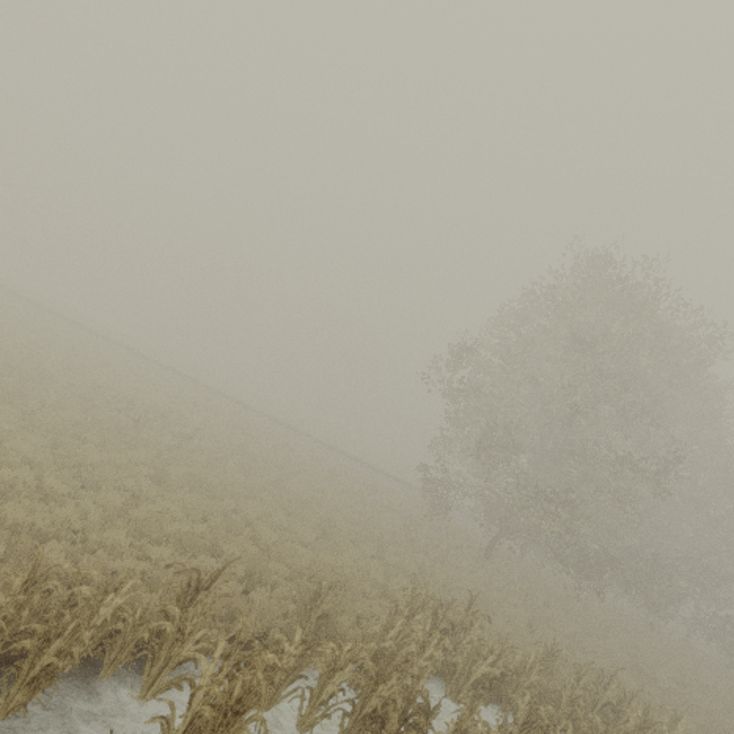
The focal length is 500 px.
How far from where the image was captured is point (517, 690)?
1073cm

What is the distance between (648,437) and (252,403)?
3475 cm

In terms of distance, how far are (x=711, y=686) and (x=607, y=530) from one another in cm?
837

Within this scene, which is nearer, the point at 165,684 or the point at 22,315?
the point at 165,684

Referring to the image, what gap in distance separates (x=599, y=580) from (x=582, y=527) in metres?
5.82

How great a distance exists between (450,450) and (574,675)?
20025 millimetres

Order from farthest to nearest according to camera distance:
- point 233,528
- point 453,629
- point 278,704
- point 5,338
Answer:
point 5,338
point 233,528
point 453,629
point 278,704

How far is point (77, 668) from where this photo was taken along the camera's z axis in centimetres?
679

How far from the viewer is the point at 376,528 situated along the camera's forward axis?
72.7ft

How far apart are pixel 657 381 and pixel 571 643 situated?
12.3 metres

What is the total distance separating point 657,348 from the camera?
23455 millimetres

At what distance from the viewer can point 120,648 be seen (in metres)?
6.77

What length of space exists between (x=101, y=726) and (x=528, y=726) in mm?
7008

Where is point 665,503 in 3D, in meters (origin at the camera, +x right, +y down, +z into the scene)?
(18.22, 8.37, 28.38)

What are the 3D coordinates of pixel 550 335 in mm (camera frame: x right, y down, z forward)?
(9122, -1467, 24130)

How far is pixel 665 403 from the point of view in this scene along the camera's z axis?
2491 centimetres

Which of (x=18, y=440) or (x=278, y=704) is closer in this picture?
(x=278, y=704)

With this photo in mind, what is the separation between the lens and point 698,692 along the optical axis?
66.6ft

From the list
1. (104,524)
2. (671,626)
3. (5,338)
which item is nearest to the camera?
(104,524)

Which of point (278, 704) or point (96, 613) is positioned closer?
point (96, 613)

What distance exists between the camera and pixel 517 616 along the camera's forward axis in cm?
1805
